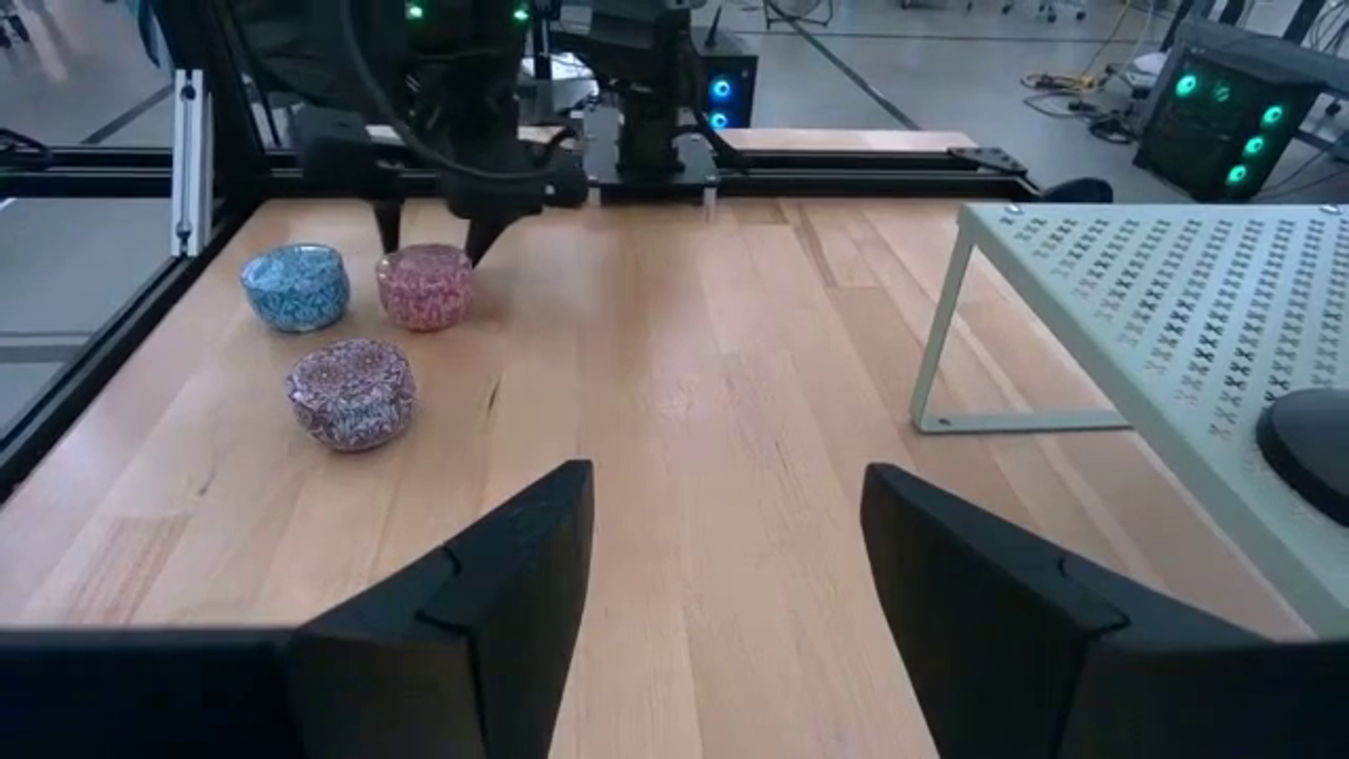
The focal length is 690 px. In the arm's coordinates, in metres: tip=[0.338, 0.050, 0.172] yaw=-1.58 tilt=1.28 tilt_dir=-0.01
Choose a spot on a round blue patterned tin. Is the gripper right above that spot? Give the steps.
Round blue patterned tin: at (298, 285)
Going straight down, the gripper lands: below the image
Offset right in the image ≈ -0.248 m
Offset up in the image ≈ 0.304 m
Image right, in the arm's axes = (cos(yaw), sin(yaw)) = (cos(-1.58), sin(-1.58)) = (-0.009, -1.000)
Image up, in the arm's axes = (-sin(yaw), cos(yaw)) = (1.000, -0.009)
Move = offset right · image right + offset up · image up = -0.248 · (-0.009, -1.000) + 0.304 · (1.000, -0.009) = (0.306, 0.245) m
New position = tip + move = (0.338, 0.050) + (0.306, 0.245) = (0.644, 0.295) m
Length of the move = √(0.306² + 0.245²) = 0.392 m
Lined up (within 0.02 m)? 0.392 ≥ 0.02, so no
